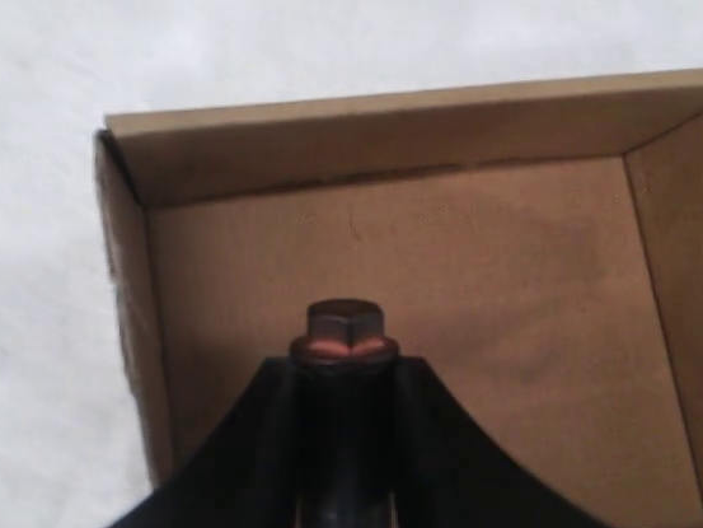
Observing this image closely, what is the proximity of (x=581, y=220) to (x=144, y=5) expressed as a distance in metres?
0.139

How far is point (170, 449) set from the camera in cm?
14.7

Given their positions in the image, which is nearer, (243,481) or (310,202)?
(243,481)

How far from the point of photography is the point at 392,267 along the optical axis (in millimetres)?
174

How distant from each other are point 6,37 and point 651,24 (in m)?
0.191

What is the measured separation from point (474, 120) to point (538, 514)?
0.307ft

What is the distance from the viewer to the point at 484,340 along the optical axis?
0.178 m

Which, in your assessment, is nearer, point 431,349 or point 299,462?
point 299,462

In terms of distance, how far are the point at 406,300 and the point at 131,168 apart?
0.081 metres

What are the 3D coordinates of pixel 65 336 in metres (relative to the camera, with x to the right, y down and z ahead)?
(-0.070, 0.018, 0.155)

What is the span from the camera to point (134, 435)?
15.6cm

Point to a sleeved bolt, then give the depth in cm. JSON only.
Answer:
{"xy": [345, 457], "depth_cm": 10.6}

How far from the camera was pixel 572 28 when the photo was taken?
19.7 cm

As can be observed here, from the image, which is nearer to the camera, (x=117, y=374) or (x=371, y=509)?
(x=371, y=509)

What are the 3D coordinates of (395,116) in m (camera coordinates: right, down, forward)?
(0.009, -0.031, 0.131)

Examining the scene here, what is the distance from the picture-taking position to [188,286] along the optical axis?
0.528 ft

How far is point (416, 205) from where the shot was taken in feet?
0.584

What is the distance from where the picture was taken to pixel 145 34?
0.547 ft
